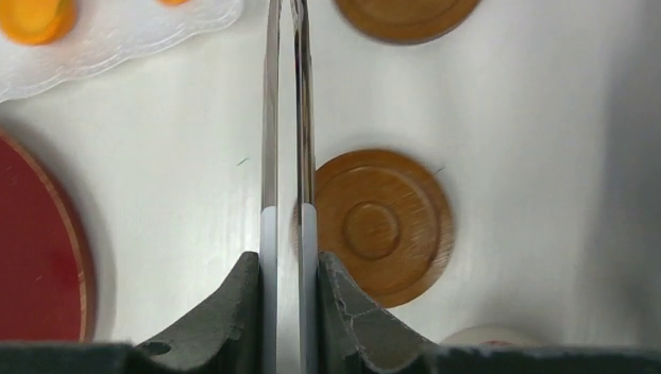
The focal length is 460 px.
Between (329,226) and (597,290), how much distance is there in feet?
0.58

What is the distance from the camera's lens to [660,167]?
298mm

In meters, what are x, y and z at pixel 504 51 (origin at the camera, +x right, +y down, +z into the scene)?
(0.112, -0.087, 0.310)

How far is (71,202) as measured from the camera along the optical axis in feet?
1.16

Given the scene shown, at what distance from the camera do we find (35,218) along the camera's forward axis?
35.6cm

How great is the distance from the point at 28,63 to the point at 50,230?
134 mm

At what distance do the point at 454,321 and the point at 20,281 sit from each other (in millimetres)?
344

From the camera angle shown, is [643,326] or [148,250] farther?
[148,250]

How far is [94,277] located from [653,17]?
0.42 meters

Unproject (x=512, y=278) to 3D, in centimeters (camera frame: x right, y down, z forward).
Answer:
(12.0, 6.1, 31.0)

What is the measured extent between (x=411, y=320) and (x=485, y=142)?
0.13m

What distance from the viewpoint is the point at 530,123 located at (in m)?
0.31

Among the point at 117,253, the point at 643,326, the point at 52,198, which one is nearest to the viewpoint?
the point at 643,326

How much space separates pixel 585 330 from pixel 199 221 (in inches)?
10.78

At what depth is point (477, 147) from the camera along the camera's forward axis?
31.3 cm

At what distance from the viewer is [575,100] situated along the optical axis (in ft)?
1.00

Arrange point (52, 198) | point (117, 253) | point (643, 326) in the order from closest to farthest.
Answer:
point (643, 326)
point (52, 198)
point (117, 253)

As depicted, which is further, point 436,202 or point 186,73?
point 186,73

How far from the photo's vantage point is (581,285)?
0.998ft

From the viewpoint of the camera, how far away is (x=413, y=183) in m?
0.31

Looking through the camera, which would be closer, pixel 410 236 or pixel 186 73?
pixel 410 236

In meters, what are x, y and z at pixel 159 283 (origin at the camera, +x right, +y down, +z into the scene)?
(-0.133, 0.075, 0.345)

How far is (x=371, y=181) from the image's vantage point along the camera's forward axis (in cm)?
31.3
